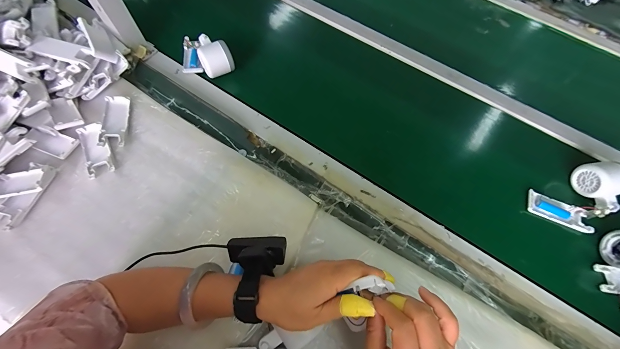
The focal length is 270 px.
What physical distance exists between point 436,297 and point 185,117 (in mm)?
482

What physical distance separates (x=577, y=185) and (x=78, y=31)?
0.944 m

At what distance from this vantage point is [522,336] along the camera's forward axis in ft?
1.188

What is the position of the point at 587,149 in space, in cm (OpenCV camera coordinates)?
(53.4, -4.9, 51.3)

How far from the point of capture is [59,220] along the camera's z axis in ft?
1.293

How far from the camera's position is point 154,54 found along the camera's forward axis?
547mm

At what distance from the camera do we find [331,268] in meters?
0.279

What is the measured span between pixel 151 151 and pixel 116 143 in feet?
0.186

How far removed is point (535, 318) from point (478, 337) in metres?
0.094

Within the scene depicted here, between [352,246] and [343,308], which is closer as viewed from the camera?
[343,308]

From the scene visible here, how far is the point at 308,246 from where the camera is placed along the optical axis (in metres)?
0.406

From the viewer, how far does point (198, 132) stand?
0.474 m

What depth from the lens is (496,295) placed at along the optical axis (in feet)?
1.277

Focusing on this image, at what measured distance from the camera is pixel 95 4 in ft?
1.528

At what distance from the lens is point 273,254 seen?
32.3cm

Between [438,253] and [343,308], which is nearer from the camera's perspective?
[343,308]

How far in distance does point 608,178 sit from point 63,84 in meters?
0.914

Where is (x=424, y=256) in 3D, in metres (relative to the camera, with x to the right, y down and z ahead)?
(0.177, 0.127, 0.411)

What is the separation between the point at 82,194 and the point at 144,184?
0.086 metres

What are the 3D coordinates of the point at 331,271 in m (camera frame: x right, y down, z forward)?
(0.022, 0.101, 0.276)

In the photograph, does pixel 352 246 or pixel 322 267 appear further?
pixel 352 246
